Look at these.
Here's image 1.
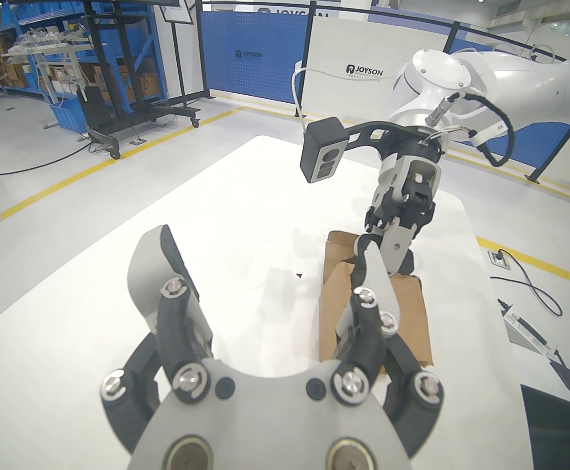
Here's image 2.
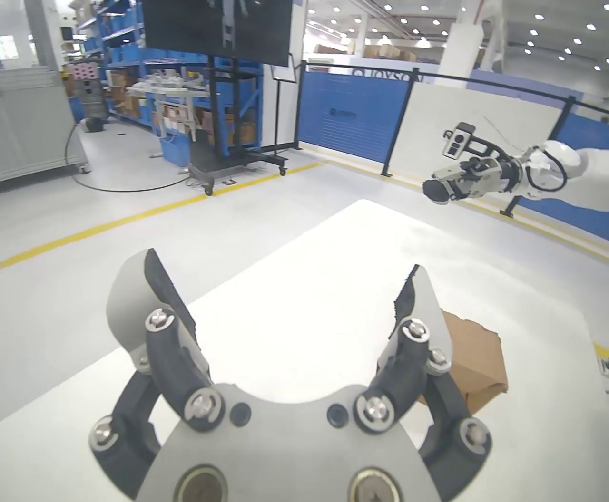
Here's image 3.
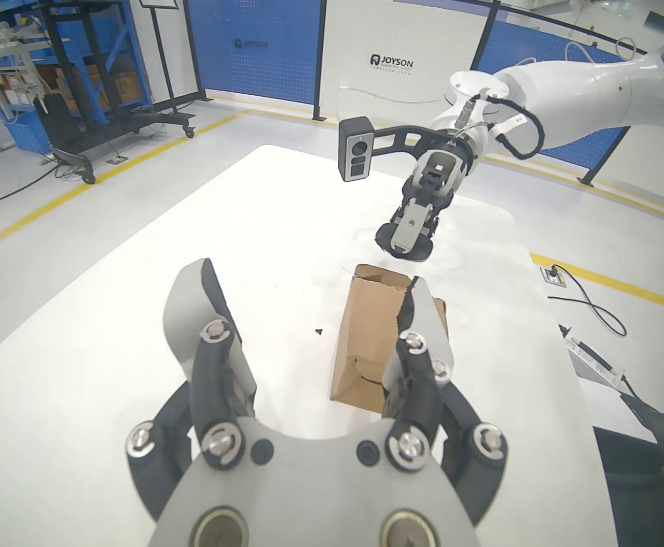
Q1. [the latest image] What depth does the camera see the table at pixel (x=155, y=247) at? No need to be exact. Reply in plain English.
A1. Its depth is about 33 centimeters.

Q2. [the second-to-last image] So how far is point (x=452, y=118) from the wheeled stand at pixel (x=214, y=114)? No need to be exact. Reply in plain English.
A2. Close to 247 centimeters.

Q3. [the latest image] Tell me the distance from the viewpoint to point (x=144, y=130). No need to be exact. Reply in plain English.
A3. 220 centimeters or so.

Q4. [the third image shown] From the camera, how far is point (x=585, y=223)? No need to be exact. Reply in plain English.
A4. Maybe 180 centimeters.

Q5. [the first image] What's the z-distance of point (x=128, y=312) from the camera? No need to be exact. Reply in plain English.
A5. Point (x=128, y=312) sits about 24 centimeters away.

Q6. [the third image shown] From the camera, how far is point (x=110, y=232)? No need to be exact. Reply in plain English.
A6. Depth: 123 centimeters.

